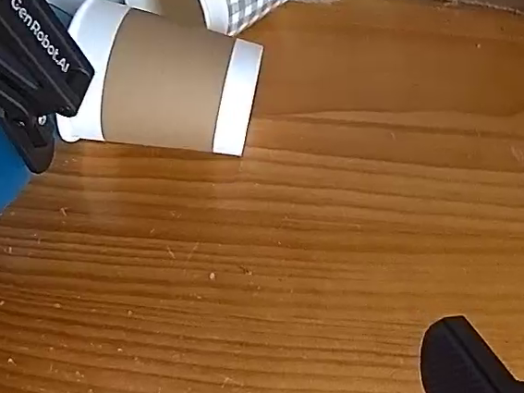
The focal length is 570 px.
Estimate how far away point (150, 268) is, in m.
0.25
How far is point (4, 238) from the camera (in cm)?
26.0
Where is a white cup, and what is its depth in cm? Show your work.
Pixel: (169, 83)
Endpoints: (152, 145), (168, 20)
Size in the image = sqrt((168 - 152)^2 + (145 - 20)^2) = 126 px
Actual size: about 5.7 cm
Distance from the camera = focal length * actual size / size in the image = 570 * 5.7 / 126 = 25.8 cm
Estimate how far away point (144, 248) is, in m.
0.25
